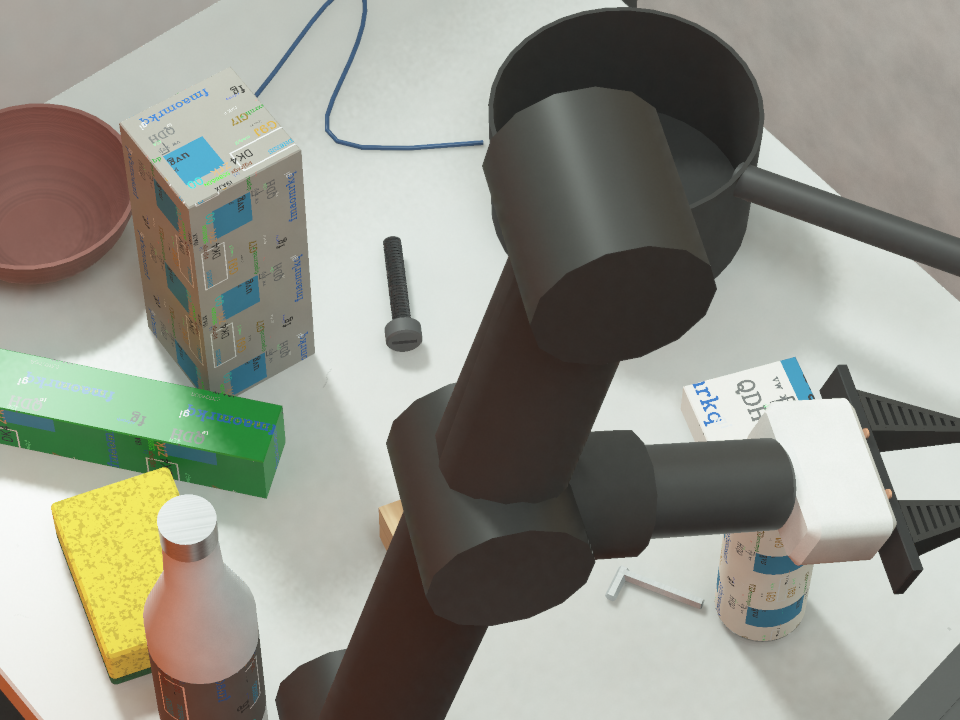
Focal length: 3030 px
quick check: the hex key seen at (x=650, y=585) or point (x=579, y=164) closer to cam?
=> Point (x=579, y=164)
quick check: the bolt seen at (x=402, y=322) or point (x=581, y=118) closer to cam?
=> Point (x=581, y=118)
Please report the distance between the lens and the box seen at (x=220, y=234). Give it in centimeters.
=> 172 cm
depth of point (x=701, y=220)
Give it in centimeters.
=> 184 cm
